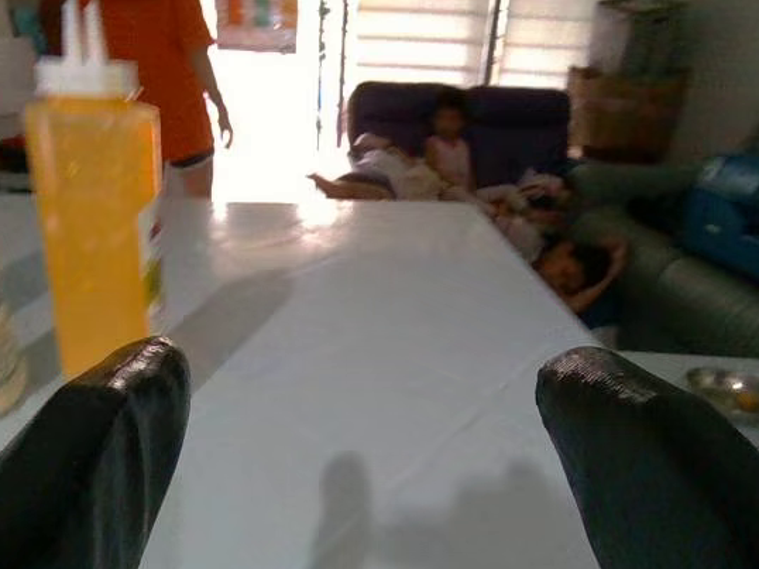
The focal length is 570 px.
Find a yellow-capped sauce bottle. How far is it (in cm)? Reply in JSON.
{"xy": [90, 133], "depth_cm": 26.4}
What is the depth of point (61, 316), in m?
0.297
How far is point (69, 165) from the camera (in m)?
0.267
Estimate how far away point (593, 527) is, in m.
0.085
